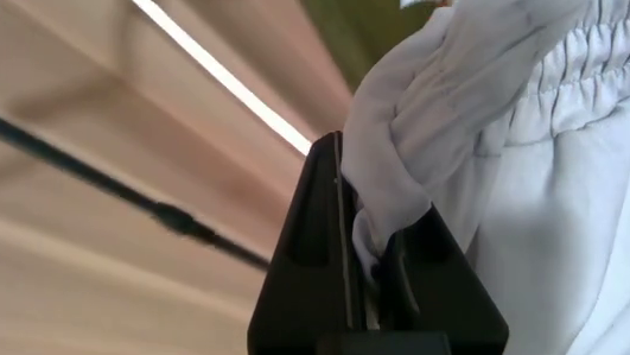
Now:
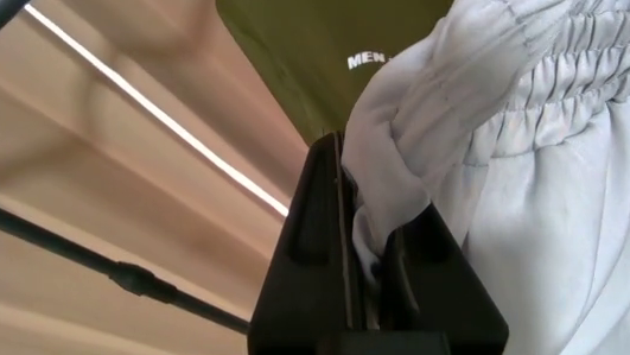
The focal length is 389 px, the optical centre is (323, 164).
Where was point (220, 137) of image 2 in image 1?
[258, 79]
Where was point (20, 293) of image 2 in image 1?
[66, 228]
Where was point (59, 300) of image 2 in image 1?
[102, 237]
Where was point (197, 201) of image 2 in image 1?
[233, 146]
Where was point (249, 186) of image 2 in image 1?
[286, 133]
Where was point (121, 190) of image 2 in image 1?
[159, 132]
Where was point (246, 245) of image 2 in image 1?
[279, 192]
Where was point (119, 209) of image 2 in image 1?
[157, 151]
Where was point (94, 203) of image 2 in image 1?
[132, 144]
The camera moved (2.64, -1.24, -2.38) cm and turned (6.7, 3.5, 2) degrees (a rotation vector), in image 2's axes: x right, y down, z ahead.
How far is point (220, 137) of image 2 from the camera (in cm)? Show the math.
In image 1: (258, 79)
Lens distortion: small
Without the rotation = (258, 79) rotated by (-6.7, -3.5, -2) degrees = (233, 128)
Shift in x = 233 - 220 = 13 px
Pixels from centre = 233 - 323 = -90 px
Depth = (focal length * move right - pixels from centre * move ahead) / shift = (389 * 2.64 - (-90) * (-2.38)) / 13 = (1026.96 - 214.2) / 13 = 812.76 / 13 = 62.5 cm
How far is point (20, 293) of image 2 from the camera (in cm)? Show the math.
In image 1: (66, 228)
Lens distortion: small
Without the rotation = (66, 228) rotated by (-6.7, -3.5, -2) degrees = (26, 290)
Shift in x = 26 - 20 = 6 px, too small to triangulate
Depth by eye ~ 59.2 cm
